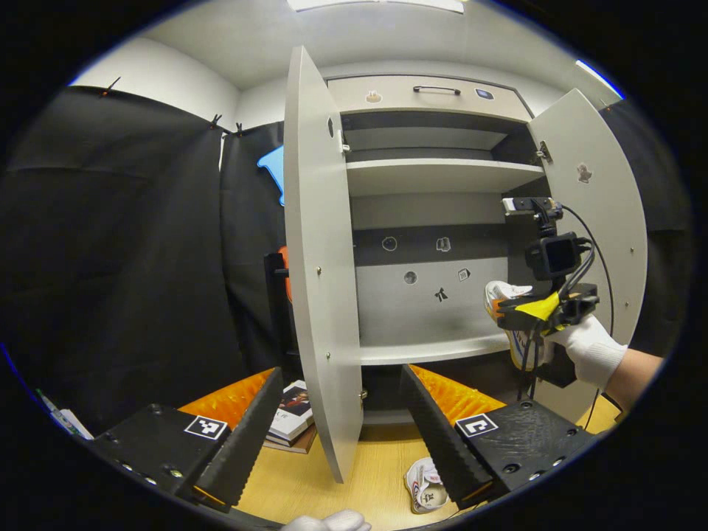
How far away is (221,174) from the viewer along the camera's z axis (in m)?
0.90

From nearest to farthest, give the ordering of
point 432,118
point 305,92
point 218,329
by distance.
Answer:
point 305,92 < point 432,118 < point 218,329

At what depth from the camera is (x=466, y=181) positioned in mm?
515

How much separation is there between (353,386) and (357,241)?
439 mm

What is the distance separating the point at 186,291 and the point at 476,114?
3.528 ft

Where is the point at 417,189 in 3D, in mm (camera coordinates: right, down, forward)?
(176, -238, 601)

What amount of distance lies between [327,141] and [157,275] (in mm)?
723

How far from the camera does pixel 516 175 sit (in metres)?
0.42

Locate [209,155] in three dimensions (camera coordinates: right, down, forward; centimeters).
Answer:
(-62.9, -55.6, 78.8)

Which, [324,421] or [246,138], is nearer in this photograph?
[324,421]

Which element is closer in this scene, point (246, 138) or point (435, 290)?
point (435, 290)

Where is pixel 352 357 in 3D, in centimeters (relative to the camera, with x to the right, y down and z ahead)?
(-0.1, 16.9, 35.6)

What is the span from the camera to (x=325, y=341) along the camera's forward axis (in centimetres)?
22.7

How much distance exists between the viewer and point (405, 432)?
0.48 metres

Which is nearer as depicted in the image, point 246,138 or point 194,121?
point 194,121

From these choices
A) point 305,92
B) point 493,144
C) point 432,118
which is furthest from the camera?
point 493,144

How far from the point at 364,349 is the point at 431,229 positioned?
1.356 ft

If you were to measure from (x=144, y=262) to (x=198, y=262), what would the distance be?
23.6 centimetres

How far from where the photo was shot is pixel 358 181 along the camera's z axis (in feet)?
1.67

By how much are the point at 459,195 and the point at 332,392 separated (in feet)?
2.18

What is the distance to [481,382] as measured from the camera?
52.5 cm

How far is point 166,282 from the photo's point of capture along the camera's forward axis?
2.016 ft

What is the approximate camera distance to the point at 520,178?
0.44m
